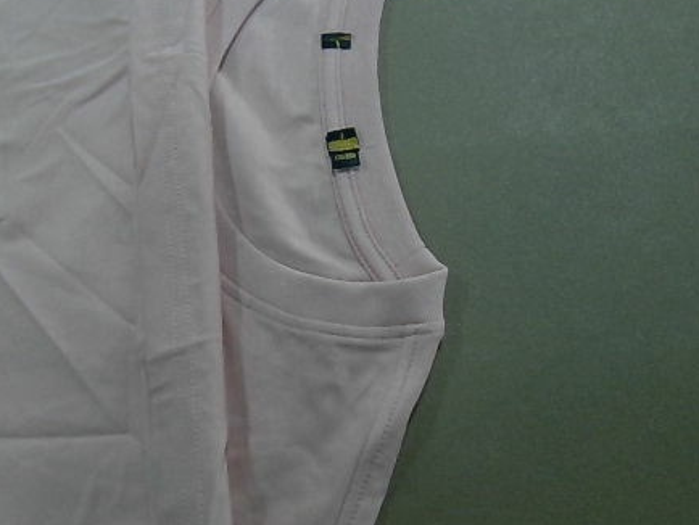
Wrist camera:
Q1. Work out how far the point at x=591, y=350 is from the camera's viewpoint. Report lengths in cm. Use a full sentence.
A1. In camera coordinates, the point at x=591, y=350 has a depth of 25.7 centimetres.

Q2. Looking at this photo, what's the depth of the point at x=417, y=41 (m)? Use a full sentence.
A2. In camera coordinates, the point at x=417, y=41 has a depth of 0.306 metres.

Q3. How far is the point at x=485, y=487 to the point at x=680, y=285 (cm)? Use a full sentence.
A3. The estimated distance from the point at x=680, y=285 to the point at x=485, y=487 is 9.6 centimetres.

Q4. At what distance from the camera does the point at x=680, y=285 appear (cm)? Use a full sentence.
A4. The point at x=680, y=285 appears at a camera distance of 26.1 centimetres.

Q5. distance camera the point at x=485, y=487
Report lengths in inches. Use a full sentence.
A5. From where the picture was taken, the point at x=485, y=487 is about 9.7 inches away.

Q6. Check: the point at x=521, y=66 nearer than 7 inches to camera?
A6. no

